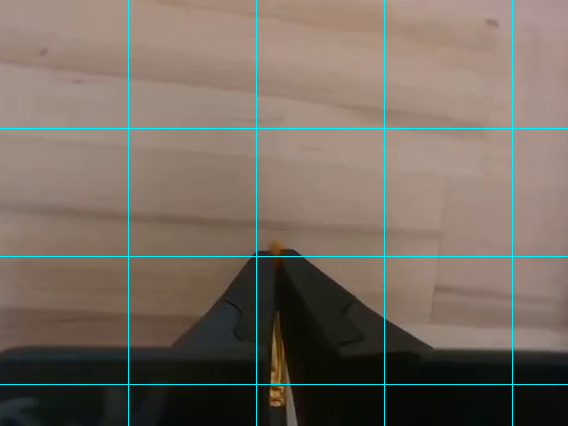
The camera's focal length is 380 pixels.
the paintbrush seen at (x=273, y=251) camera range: 10.3 centimeters
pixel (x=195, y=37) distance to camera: 9.4 centimeters
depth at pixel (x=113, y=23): 8.9 centimeters
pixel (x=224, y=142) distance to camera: 9.7 centimeters
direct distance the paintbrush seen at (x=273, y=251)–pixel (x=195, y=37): 5.8 centimeters
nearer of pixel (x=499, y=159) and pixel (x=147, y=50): pixel (x=147, y=50)
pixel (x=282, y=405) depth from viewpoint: 10.4 centimeters
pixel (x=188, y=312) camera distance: 9.9 centimeters
